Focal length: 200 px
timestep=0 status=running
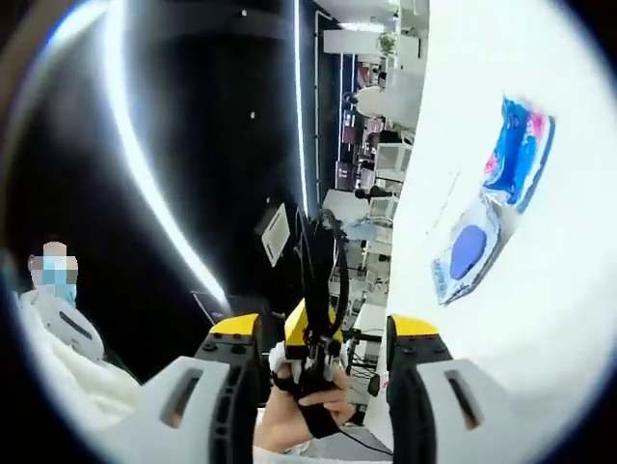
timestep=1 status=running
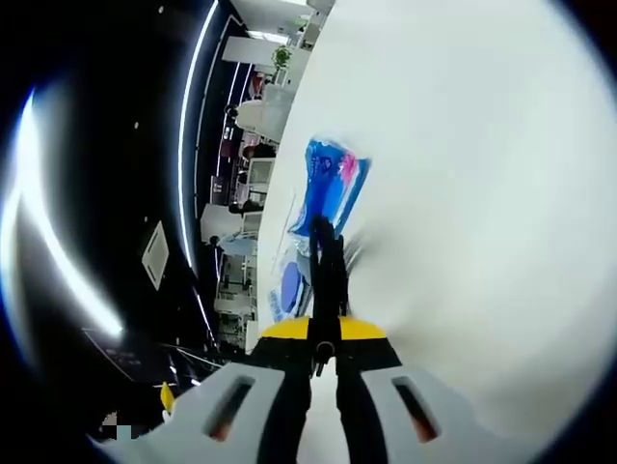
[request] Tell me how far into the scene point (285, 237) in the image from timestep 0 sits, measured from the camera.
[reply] It's 4.10m away.
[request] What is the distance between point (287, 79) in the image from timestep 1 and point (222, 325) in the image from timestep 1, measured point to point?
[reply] About 6.10m, straight-line.
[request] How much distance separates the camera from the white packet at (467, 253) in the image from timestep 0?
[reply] Approximately 0.26m.
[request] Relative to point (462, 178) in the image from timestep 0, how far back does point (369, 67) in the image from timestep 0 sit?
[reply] Looks like 3.81m.
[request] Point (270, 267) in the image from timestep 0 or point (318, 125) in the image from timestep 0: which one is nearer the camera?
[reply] Pretty sure it's point (270, 267) in the image from timestep 0.
